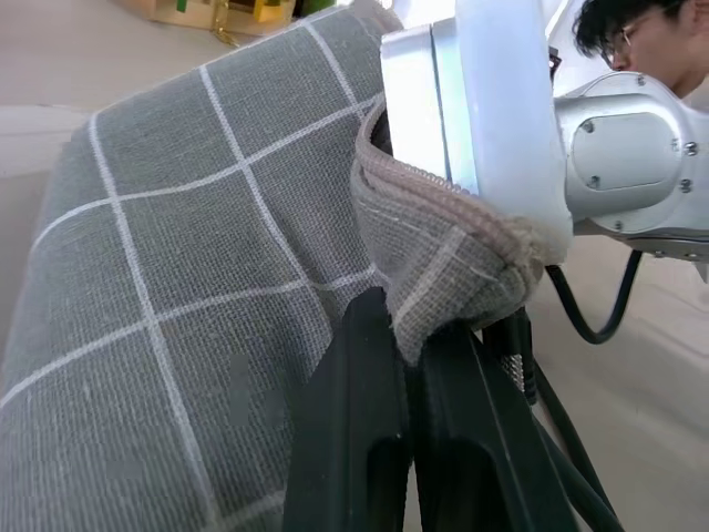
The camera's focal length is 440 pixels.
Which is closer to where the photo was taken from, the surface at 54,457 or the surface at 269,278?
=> the surface at 54,457
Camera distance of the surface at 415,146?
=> approx. 8.2 centimetres
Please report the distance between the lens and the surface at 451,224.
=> approx. 6.6 centimetres
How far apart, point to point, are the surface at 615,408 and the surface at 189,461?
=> approx. 18.2 centimetres
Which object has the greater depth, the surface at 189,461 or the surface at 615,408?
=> the surface at 615,408
